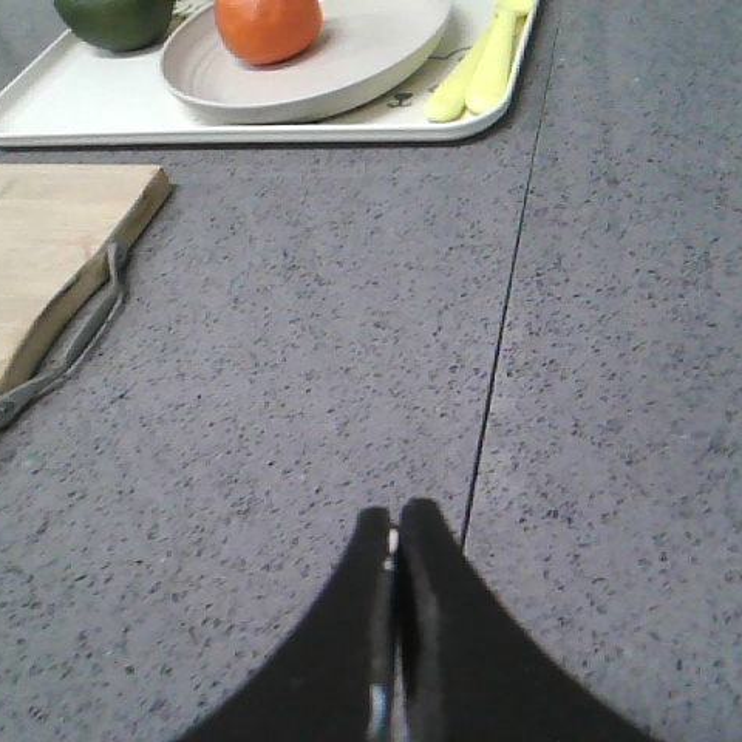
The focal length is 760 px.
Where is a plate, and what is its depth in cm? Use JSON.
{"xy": [373, 45], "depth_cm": 53.3}
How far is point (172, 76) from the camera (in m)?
0.517
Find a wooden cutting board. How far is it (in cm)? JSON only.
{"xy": [5, 240], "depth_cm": 42.3}
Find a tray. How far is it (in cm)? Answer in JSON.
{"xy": [81, 96], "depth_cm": 56.0}
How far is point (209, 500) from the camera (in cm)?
30.0
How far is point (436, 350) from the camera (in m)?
0.332
